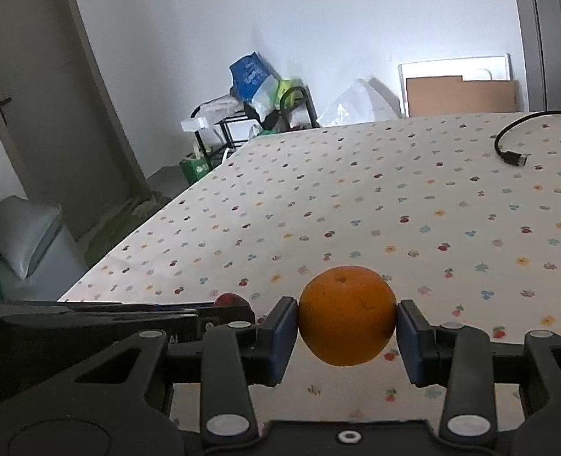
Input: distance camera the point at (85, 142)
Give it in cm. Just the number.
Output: 242.0
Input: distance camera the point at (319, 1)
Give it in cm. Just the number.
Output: 156.8
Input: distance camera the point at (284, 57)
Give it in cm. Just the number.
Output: 182.5
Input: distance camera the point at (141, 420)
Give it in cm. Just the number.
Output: 5.9
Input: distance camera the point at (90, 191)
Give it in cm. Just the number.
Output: 249.6
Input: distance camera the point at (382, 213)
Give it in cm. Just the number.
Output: 30.7
